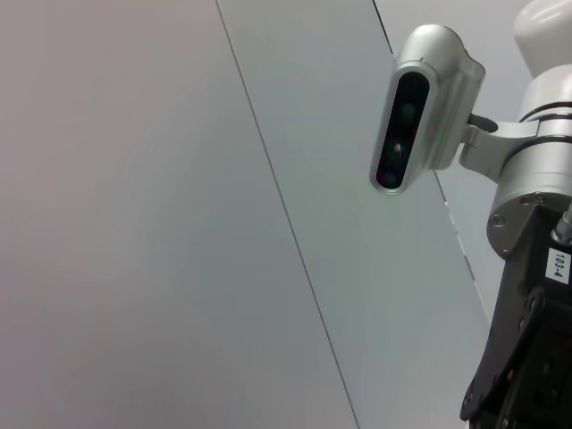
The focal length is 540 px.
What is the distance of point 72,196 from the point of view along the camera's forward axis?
1.395 feet

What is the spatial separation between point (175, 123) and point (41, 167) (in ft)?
0.48

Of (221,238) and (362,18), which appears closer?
(221,238)

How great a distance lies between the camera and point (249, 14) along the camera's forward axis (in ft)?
2.19

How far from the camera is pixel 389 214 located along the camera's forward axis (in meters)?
0.78

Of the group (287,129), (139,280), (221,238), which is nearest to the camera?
(139,280)

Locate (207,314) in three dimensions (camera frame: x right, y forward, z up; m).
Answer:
(-0.065, 0.487, -0.087)

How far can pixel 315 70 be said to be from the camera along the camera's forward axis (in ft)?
2.45

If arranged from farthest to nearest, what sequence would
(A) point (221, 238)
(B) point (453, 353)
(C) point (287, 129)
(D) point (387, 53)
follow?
1. (D) point (387, 53)
2. (B) point (453, 353)
3. (C) point (287, 129)
4. (A) point (221, 238)

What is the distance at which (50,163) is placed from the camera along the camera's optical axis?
1.378 ft

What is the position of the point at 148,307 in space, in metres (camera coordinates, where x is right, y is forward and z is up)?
(-0.107, 0.445, -0.074)

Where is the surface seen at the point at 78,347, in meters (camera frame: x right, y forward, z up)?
(-0.144, 0.393, -0.094)

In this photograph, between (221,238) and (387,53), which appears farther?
(387,53)

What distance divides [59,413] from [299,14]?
0.59m

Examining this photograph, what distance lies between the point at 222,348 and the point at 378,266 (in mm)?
302

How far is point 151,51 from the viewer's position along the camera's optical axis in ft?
1.74

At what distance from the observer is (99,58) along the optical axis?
1.584 feet

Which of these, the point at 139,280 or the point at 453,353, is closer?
the point at 139,280

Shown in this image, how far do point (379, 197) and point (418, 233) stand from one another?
106 mm

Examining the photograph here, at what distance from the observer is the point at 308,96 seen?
0.71 meters

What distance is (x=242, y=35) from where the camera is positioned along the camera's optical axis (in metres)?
0.65

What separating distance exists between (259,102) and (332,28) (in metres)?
0.26

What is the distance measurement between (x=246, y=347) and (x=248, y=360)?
12 millimetres
